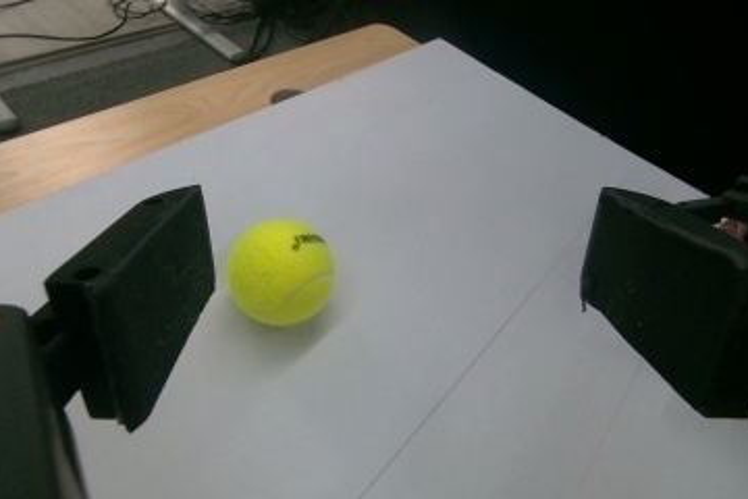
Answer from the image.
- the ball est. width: 2.4 inches.
